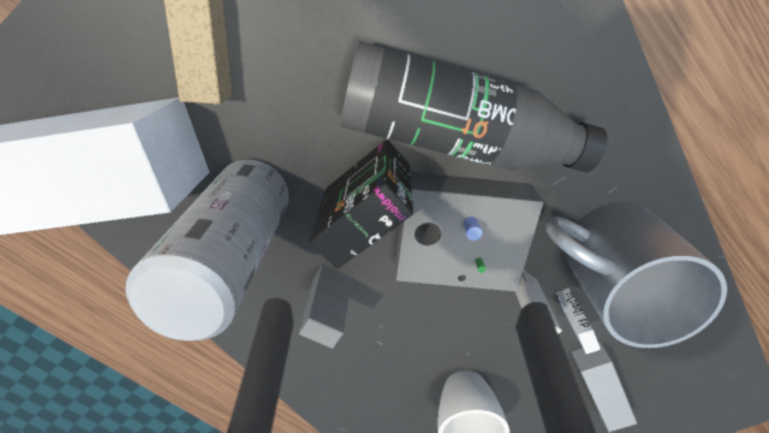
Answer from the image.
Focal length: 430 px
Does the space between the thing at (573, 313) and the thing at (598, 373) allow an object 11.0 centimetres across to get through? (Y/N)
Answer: N
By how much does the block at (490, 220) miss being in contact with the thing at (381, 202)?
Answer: 0.4 centimetres
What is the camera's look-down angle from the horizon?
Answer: 62 deg
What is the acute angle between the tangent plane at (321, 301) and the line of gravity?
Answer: 0 deg
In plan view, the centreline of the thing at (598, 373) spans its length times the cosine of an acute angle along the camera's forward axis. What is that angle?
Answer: 31 deg
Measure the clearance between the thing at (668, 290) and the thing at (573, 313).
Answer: 1.3 centimetres
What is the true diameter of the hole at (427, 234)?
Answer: 1.9 centimetres
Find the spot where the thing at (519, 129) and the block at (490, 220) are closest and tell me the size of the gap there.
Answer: 2.0 centimetres
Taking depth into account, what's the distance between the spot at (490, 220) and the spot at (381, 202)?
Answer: 9.7 centimetres
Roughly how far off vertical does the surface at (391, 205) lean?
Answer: 90 deg
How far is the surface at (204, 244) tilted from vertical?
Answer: 0 deg
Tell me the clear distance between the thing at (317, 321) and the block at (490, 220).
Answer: 4.2 centimetres
